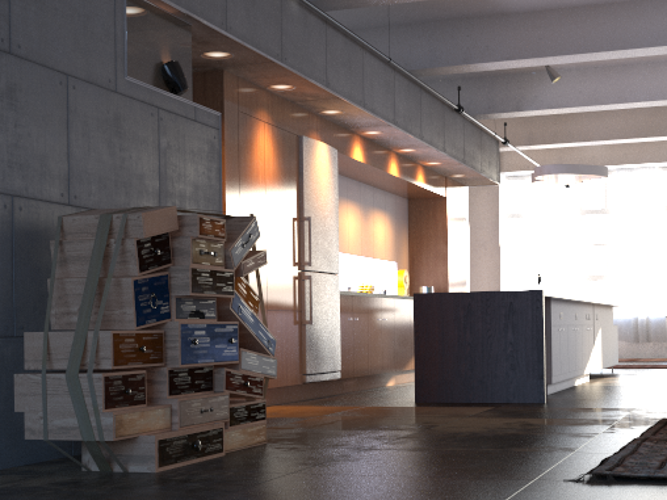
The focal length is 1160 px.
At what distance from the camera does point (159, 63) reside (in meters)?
7.47

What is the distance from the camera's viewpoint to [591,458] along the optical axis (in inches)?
219

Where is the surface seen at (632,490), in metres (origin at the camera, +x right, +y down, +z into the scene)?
(1.16, 0.93, 4.46)

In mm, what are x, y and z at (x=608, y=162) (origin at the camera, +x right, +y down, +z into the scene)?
(4836, -1540, 20538)

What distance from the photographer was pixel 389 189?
1491 cm

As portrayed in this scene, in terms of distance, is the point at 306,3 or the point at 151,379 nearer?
the point at 151,379

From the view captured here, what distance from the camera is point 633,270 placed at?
22900 mm

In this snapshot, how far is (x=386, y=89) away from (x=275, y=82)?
87.8 inches

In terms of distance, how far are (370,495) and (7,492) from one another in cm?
150

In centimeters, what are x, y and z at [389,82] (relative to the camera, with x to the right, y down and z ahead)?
(56, -168, 1181)

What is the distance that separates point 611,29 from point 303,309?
14.5ft

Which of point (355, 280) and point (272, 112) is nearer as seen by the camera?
point (272, 112)

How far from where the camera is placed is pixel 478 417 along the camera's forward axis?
8.25m

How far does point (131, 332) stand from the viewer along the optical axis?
5432 mm

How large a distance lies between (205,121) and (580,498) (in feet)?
14.2

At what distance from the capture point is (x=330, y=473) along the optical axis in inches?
204

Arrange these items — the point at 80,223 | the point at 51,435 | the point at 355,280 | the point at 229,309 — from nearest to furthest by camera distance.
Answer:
1. the point at 51,435
2. the point at 80,223
3. the point at 229,309
4. the point at 355,280

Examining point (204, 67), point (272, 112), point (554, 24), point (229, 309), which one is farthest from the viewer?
point (554, 24)

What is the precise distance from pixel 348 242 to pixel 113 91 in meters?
7.10

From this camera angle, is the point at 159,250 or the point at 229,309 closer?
the point at 159,250

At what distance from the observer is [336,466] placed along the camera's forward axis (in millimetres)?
5421

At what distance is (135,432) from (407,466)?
1.27 meters

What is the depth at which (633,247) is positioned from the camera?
2297cm
